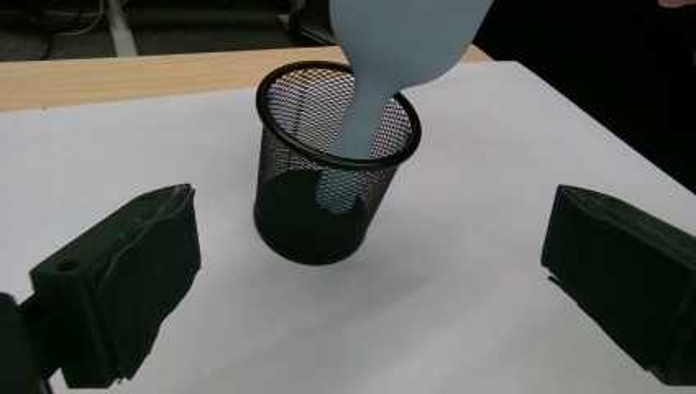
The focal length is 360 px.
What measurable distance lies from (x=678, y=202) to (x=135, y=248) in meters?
0.54

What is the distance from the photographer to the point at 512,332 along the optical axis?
243 mm

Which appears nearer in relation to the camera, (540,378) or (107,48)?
(540,378)

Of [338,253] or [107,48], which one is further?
[107,48]

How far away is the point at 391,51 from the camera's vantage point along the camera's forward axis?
17.1cm

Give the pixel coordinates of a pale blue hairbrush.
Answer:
(370, 91)

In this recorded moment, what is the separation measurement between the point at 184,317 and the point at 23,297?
0.260 feet

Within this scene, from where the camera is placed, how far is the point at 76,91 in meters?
0.32

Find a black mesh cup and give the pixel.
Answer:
[306,215]

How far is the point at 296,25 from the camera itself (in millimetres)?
944

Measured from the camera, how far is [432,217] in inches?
11.56

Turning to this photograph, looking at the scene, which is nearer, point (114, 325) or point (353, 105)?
point (114, 325)

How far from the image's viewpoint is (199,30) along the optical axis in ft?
5.11

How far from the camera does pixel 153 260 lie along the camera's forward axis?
0.07m

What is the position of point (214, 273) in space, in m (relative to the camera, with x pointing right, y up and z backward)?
(-0.082, -0.047, -0.217)

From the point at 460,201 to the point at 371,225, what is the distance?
3.67 inches

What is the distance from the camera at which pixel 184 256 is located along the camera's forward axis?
0.08 metres

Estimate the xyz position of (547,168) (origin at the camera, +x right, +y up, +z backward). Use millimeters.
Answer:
(216, 31, -383)

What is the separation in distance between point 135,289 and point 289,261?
17.0 cm
